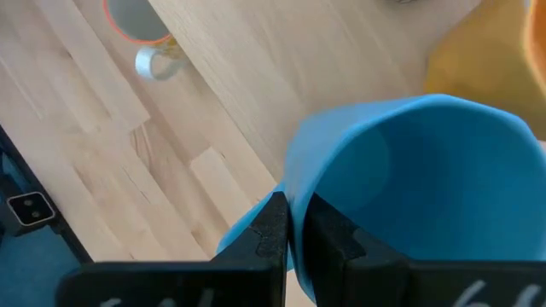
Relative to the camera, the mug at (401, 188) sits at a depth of 0.176 m.
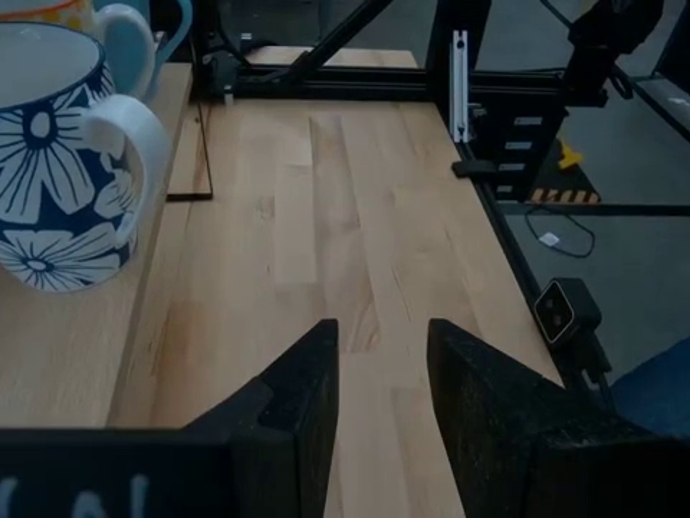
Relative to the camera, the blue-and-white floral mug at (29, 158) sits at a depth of 0.177 m.
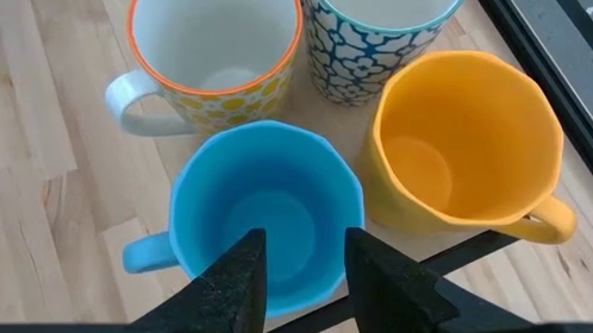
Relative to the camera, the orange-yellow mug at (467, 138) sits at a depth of 0.246 m.
